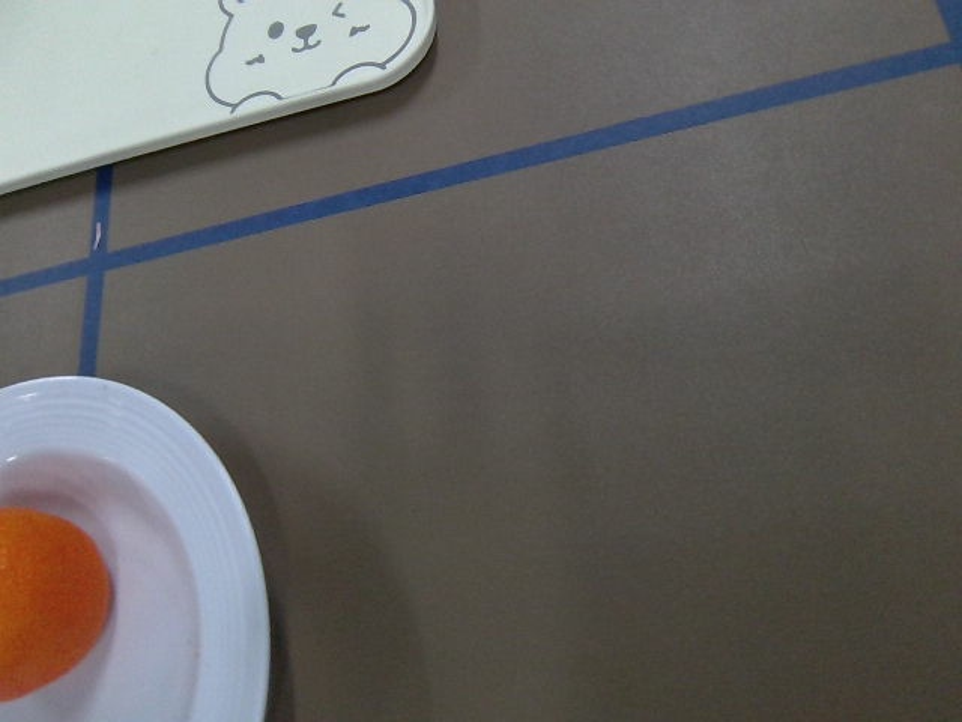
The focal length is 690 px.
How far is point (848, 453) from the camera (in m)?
0.234
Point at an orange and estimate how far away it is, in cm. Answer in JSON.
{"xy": [54, 579], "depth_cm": 25.8}
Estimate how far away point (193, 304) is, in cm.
32.5
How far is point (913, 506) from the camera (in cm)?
22.5
